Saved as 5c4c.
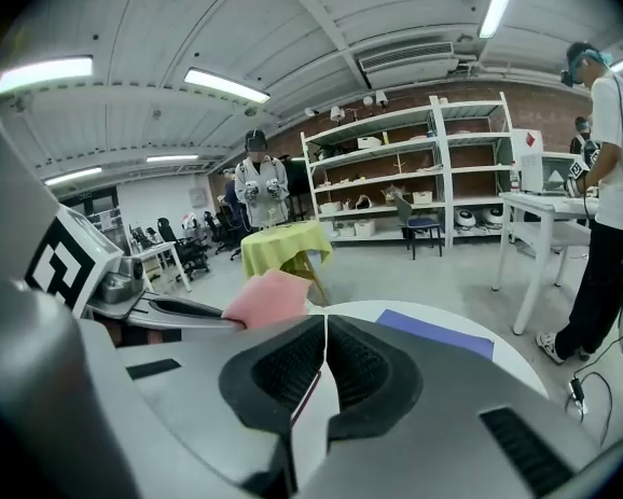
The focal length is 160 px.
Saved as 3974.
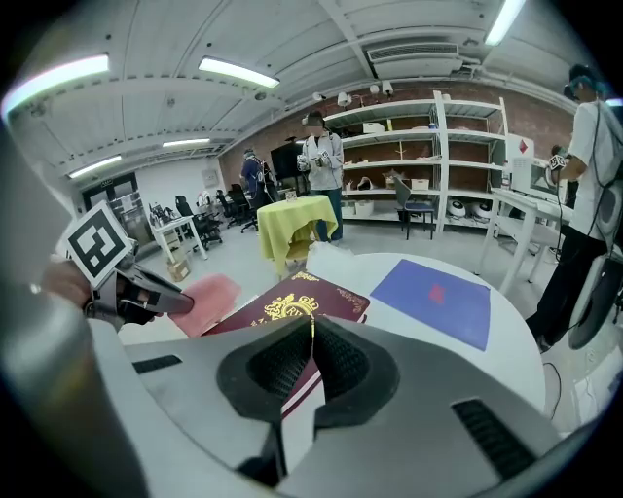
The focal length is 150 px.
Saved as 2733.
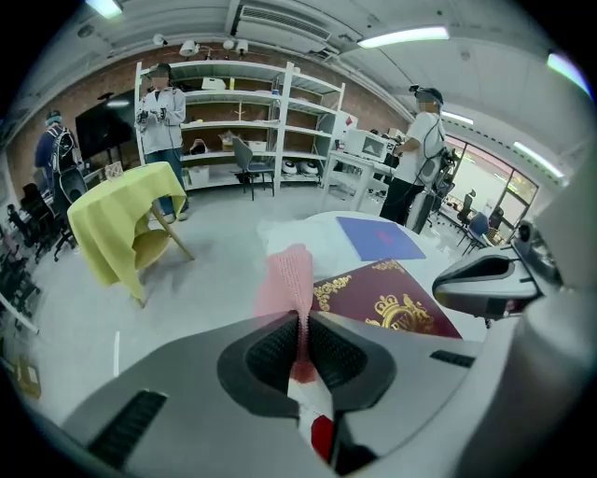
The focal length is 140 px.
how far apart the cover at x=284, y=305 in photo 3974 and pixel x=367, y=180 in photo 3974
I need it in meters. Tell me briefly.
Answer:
Estimated: 2.40 m.
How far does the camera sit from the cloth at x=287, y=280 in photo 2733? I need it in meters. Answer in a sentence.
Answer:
The camera is 0.11 m from the cloth at x=287, y=280 in photo 2733.
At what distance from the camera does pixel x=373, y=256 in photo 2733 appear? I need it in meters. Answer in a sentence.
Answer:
The camera is 0.26 m from pixel x=373, y=256 in photo 2733.
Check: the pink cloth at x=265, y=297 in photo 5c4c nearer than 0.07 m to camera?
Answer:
No.
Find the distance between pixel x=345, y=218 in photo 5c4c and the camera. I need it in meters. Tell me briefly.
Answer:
Somewhere near 2.95 m.
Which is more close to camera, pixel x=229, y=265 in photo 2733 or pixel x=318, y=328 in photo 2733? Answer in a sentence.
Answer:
The closer one is pixel x=318, y=328 in photo 2733.
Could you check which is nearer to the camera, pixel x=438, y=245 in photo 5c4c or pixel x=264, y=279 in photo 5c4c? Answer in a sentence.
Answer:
The nearer one is pixel x=264, y=279 in photo 5c4c.
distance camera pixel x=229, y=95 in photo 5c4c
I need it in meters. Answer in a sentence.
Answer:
I'd say 1.88 m.
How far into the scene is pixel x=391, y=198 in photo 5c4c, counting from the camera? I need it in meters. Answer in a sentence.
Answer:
The camera is 1.93 m from pixel x=391, y=198 in photo 5c4c.
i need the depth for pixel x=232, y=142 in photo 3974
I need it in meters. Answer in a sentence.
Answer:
It's about 3.88 m away.
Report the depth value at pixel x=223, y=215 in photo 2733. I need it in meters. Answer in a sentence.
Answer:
It's about 1.46 m away.
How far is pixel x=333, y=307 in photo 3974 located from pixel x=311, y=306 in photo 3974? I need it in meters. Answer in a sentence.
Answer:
My estimate is 0.03 m.
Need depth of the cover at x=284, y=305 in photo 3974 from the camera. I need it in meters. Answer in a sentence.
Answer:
It's roughly 0.21 m from the lens.
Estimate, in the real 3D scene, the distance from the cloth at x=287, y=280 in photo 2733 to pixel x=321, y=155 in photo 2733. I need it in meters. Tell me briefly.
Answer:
Just about 2.96 m.
